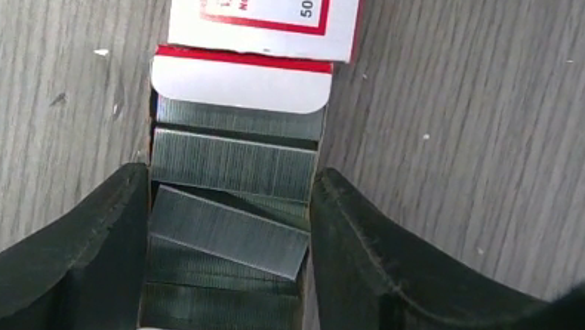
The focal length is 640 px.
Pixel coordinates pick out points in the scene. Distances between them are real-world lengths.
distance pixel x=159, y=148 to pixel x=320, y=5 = 5 centimeters
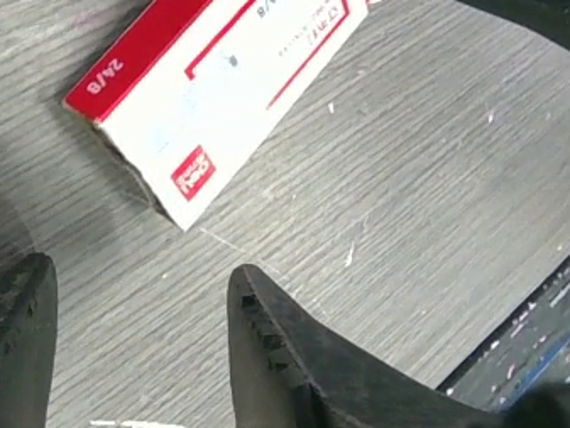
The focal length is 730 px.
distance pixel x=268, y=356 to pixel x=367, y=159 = 14 centimeters
